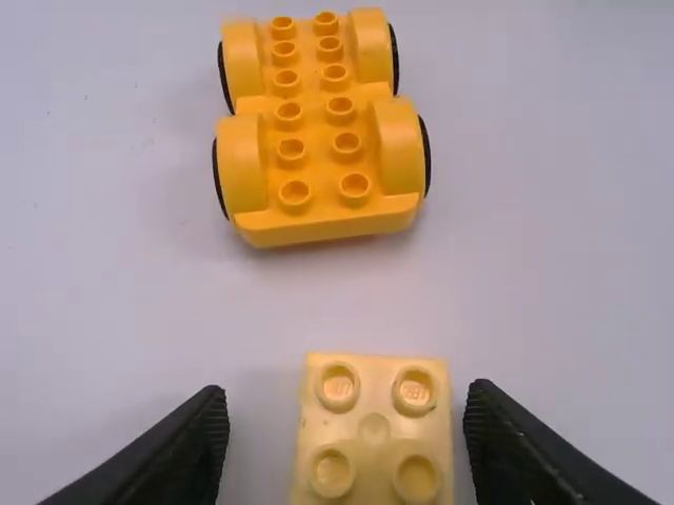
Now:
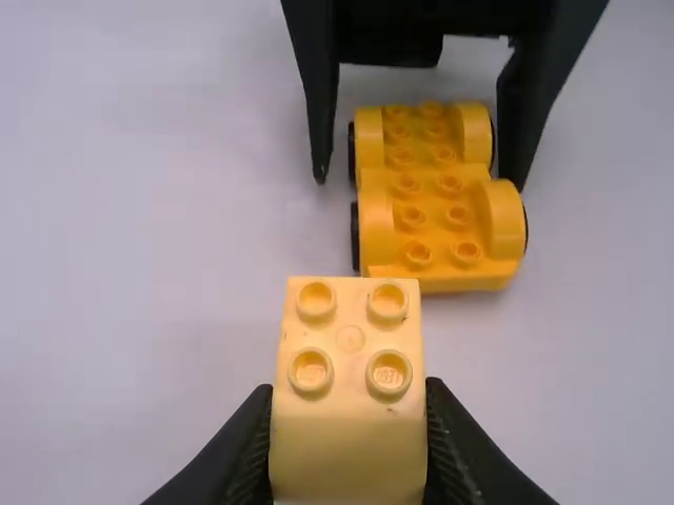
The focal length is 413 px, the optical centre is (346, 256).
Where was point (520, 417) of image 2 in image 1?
hidden
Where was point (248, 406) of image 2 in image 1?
on the gripper
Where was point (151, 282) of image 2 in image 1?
out of view
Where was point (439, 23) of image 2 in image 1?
moved
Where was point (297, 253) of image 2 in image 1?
[164, 211]
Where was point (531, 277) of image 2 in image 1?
[440, 210]
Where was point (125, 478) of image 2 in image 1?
out of view
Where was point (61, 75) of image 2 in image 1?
out of view
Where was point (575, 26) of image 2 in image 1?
moved
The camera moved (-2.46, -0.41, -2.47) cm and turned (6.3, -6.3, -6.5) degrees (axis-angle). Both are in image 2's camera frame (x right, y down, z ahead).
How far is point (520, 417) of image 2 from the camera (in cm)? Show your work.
Same point in image 1: hidden, so can't triangulate
Estimated depth ≈ 13.0 cm
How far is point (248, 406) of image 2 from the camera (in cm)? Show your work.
Same point in image 1: it moves with the camera, so can't triangulate
Estimated depth ≈ 7.8 cm
